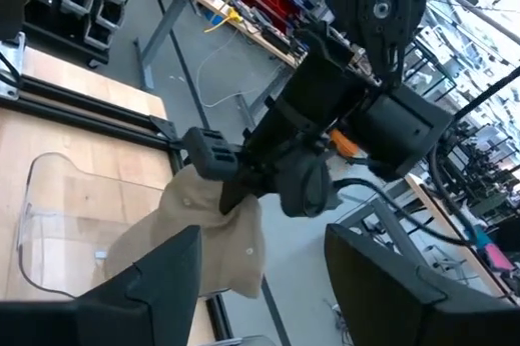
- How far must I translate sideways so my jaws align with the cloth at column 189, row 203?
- 61 mm left.
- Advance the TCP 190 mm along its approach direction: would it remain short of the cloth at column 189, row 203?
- Yes.
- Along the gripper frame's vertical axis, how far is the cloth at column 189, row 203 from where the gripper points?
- 111 mm down.
